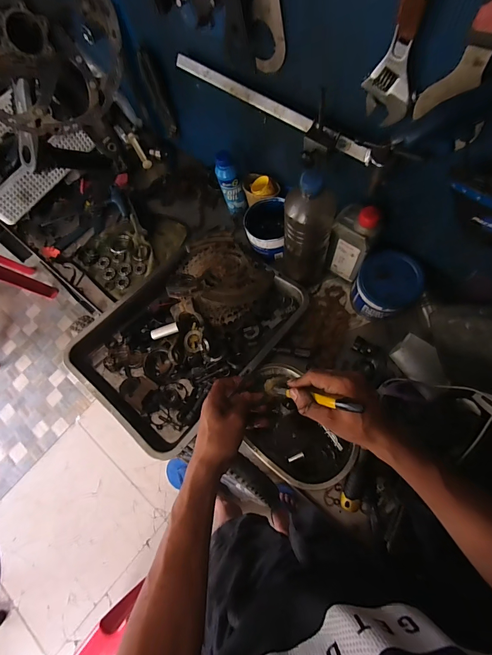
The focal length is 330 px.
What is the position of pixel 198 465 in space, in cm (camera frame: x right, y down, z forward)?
(-5.9, 17.2, 40.7)

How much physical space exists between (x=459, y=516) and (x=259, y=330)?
39.5cm

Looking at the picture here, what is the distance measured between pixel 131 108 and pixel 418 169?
0.72 m

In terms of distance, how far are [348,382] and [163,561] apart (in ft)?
0.96

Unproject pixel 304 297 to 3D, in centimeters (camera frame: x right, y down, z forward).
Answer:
(11.0, -5.5, 61.3)

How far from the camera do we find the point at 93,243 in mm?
757

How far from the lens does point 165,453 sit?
0.51 metres

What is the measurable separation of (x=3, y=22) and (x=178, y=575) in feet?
2.01

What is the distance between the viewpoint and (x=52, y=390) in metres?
1.56

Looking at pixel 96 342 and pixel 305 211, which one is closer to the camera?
pixel 305 211

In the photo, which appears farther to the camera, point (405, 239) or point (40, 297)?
point (40, 297)

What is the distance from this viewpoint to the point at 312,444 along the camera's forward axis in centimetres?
54.8

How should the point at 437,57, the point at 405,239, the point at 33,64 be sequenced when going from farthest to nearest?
the point at 405,239 > the point at 33,64 > the point at 437,57

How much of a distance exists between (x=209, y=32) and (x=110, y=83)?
0.579 ft

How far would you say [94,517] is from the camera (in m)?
1.35

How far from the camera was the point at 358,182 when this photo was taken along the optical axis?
20.71 inches

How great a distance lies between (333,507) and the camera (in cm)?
52.2

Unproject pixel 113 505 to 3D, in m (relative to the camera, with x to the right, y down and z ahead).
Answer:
(-0.547, 0.735, 1.354)

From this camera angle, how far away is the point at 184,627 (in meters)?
0.34

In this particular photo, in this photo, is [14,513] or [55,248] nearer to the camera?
[55,248]

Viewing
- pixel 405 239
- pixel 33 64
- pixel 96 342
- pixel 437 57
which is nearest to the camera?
pixel 437 57

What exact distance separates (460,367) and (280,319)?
1.018 feet

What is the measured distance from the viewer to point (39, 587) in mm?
1281
